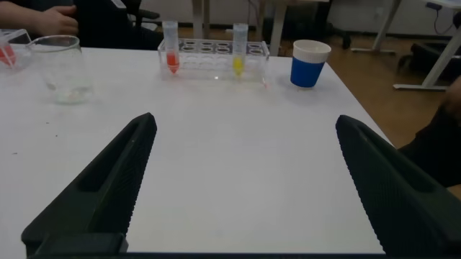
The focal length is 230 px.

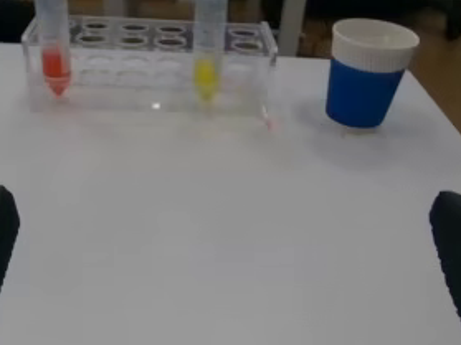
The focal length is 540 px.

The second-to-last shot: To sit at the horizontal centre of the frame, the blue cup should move left.
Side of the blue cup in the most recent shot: right.
